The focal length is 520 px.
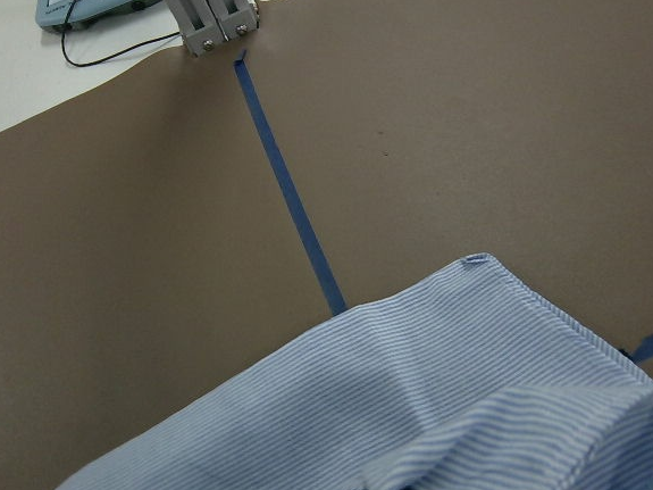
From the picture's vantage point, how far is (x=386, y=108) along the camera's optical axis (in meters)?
0.391

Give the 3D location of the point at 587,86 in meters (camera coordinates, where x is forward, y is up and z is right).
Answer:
(0.356, 0.108, 0.179)

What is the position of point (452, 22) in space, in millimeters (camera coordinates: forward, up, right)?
(419, 179, 101)

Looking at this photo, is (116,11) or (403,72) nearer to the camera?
(403,72)

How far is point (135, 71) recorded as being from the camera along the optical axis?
486 millimetres

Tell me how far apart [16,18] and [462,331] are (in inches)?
33.60

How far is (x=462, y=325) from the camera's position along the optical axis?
28.7cm

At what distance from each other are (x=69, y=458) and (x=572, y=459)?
0.926 ft

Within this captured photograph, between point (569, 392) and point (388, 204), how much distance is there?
7.38 inches

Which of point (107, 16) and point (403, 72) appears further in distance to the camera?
point (107, 16)

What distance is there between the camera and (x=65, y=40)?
74.0 centimetres

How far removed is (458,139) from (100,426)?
11.63 inches

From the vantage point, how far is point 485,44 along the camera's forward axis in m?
0.398

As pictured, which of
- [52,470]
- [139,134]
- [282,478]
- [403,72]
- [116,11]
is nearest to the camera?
[282,478]

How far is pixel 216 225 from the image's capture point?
1.235 ft

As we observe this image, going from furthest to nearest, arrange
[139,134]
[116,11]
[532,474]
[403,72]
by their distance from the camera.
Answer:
1. [116,11]
2. [139,134]
3. [403,72]
4. [532,474]

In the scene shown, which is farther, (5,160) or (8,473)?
(5,160)

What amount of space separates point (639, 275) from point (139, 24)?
2.242 feet

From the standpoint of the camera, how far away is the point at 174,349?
13.20 inches

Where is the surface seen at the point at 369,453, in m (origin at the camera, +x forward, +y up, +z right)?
(0.251, -0.099, 0.021)

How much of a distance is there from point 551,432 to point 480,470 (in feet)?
0.089

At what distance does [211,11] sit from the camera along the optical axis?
1.461 ft

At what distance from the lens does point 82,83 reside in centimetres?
68.2
